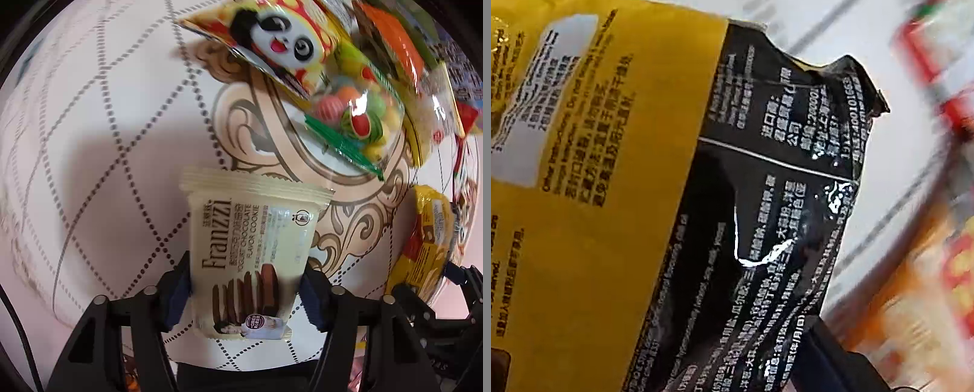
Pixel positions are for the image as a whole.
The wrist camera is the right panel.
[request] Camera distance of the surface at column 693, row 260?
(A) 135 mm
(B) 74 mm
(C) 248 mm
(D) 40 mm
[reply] (B)
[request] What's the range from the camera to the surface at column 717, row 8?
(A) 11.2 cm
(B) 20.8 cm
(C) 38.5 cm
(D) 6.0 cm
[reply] (A)
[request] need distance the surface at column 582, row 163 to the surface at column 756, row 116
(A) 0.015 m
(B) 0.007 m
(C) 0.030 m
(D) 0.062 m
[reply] (C)
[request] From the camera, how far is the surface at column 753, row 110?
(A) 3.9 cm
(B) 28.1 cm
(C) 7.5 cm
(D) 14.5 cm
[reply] (C)
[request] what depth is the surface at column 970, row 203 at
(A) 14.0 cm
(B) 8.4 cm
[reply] (A)
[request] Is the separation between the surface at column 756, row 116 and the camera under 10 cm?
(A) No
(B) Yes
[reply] (B)
